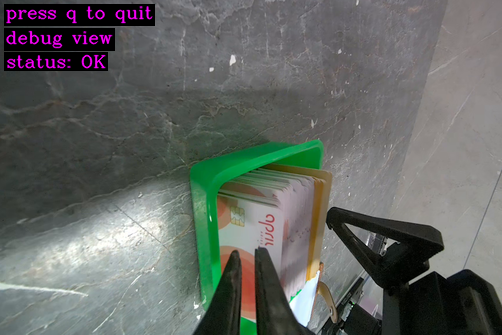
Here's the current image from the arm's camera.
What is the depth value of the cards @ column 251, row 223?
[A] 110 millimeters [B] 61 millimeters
A
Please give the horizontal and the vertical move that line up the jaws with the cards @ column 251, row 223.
right by 2 millimeters and up by 4 millimeters
